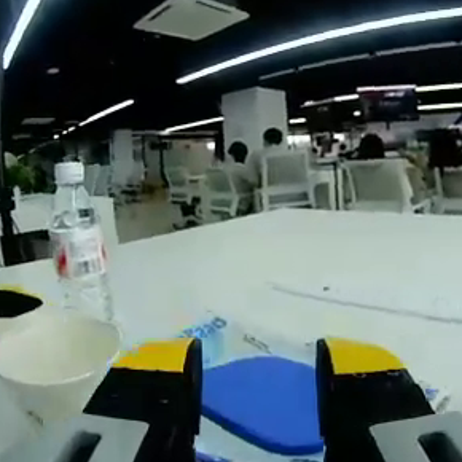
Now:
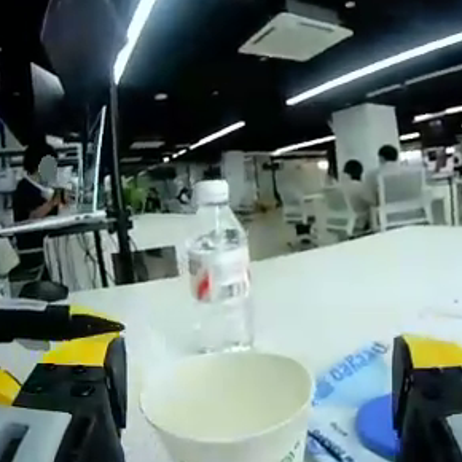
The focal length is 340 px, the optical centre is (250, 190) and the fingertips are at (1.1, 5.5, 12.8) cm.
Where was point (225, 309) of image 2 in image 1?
[82, 285]
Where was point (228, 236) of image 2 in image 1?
[82, 215]
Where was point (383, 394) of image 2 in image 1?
[217, 364]
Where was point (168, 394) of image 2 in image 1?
[13, 353]
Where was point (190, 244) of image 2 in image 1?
[49, 223]
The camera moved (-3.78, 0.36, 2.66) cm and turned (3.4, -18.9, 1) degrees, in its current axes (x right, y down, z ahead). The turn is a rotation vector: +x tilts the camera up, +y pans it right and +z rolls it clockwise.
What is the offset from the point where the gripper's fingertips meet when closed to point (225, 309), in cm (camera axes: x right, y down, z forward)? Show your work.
Same point in image 1: (82, 285)
Lens distortion: too large to triangulate
Estimated depth ≈ 31.9 cm
Right of the camera ≈ -2.5 cm
Down from the camera ≈ 11.7 cm
From the fingertips = (right, down, depth) - fingertips = (-2.5, 11.7, 31.9) - (1.1, 5.5, 12.8) = (-3.6, 6.2, 19.1) cm
Would the fingertips close on that exact spot? no
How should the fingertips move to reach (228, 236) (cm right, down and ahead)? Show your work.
Same point in image 1: (82, 215)
Lens distortion: too large to triangulate
Estimated depth ≈ 32.8 cm
Right of the camera = (x - centre x) * depth / focal length = (228 - 250) * 32.8 / 340 = -2.1 cm
Down from the camera = (y - centre y) * depth / focal length = (236 - 190) * 32.8 / 340 = 4.4 cm
From the fingertips = (right, down, depth) - fingertips = (-2.1, 4.4, 32.8) - (1.1, 5.5, 12.8) = (-3.2, -1.1, 20.0) cm
Would the fingertips close on that exact spot? no
